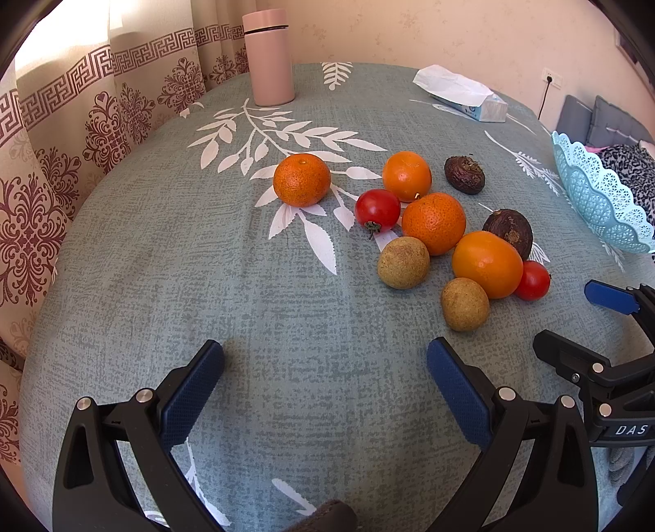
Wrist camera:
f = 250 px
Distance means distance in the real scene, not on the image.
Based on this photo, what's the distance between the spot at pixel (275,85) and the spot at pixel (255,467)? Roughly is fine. About 41 centimetres apart.
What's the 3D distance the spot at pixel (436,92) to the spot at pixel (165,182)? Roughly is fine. Just about 40 centimetres.
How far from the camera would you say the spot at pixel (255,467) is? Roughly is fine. Looks like 8 centimetres.
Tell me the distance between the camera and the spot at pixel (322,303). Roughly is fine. The spot at pixel (322,303) sits about 13 centimetres away.
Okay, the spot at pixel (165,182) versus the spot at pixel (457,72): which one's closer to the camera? Should be the spot at pixel (165,182).
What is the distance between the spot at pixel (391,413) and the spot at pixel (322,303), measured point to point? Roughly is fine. Looks like 6 centimetres.
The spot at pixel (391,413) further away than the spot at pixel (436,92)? No.
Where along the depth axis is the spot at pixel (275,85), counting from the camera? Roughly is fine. Roughly 29 centimetres from the viewpoint.
